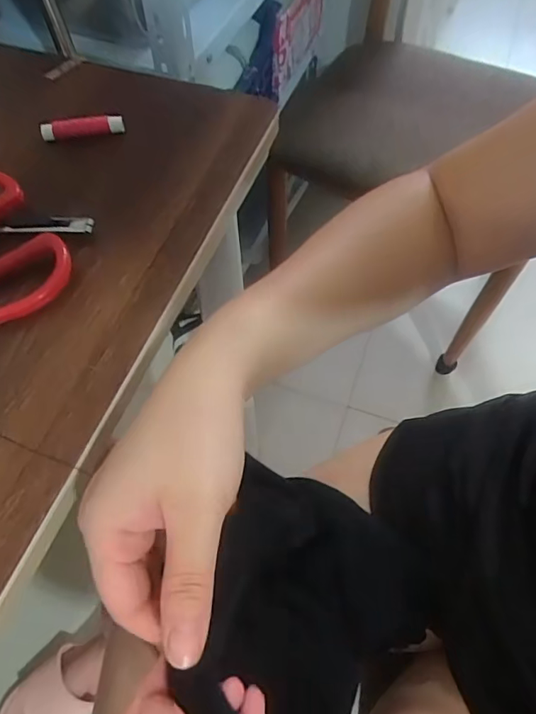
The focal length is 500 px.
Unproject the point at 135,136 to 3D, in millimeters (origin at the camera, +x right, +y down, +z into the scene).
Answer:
(-96, -160, 366)

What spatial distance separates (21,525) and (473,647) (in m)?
0.29

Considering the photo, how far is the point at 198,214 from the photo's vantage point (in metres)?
0.33

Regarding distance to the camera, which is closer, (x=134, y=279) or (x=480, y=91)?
(x=134, y=279)

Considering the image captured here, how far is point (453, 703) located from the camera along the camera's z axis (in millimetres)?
347

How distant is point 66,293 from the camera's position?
301 millimetres

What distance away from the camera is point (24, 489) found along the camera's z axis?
0.24m

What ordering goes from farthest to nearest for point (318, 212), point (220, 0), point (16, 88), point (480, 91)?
point (318, 212) → point (480, 91) → point (220, 0) → point (16, 88)

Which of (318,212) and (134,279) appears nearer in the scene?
(134,279)

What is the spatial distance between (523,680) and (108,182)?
1.379 ft

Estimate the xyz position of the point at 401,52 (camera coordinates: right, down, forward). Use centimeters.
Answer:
(23.5, -53.7, 88.7)

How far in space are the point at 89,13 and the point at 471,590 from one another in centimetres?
68.3

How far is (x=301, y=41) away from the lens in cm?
90.5

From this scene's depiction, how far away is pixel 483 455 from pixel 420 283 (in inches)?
6.48

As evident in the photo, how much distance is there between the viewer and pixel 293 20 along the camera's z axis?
2.616 feet

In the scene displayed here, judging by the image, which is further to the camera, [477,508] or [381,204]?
[477,508]

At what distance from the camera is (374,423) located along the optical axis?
1.01 meters

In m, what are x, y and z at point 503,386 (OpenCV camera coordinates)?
(0.488, 0.061, 1.048)

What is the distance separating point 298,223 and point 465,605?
0.92 m

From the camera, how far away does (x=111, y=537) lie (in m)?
0.20

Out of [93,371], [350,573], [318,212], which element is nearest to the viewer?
[93,371]

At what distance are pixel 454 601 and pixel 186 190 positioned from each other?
334 millimetres

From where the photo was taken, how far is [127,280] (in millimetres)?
307
